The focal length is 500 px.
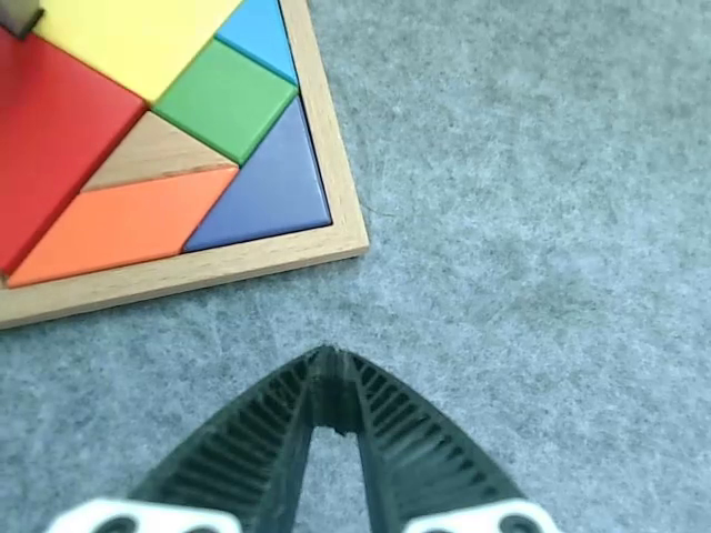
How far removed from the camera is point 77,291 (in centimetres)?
15.2

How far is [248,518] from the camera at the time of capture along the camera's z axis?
7.7 cm

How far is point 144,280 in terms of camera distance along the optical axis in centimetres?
15.6

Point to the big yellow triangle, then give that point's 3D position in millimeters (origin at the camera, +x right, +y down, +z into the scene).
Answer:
(134, 38), at (-83, -81, 177)

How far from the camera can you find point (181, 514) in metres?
0.07

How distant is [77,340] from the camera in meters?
0.16

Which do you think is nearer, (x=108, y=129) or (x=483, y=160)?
(x=108, y=129)

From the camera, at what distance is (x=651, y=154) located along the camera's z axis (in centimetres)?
20.4

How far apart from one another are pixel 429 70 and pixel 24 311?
16.3cm

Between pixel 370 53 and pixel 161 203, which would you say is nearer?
pixel 161 203

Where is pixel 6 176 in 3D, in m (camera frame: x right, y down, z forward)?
(-0.114, -0.029, 0.157)

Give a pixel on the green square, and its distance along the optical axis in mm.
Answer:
[228, 100], 172 mm

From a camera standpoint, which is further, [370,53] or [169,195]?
[370,53]

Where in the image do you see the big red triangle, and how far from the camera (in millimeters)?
(50, 146), 161 millimeters

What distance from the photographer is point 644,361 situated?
0.18 metres

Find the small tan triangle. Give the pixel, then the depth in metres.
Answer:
[150, 156], 0.164 metres

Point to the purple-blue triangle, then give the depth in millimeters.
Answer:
(272, 183), 168 millimeters

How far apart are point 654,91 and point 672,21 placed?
1.63 inches

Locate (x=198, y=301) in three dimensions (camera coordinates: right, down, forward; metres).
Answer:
(-0.056, 0.011, 0.164)

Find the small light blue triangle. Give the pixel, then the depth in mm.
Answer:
(261, 33), 181 mm

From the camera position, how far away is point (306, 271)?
0.17 metres

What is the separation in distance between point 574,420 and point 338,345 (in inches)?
3.34

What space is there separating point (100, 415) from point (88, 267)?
0.04 metres
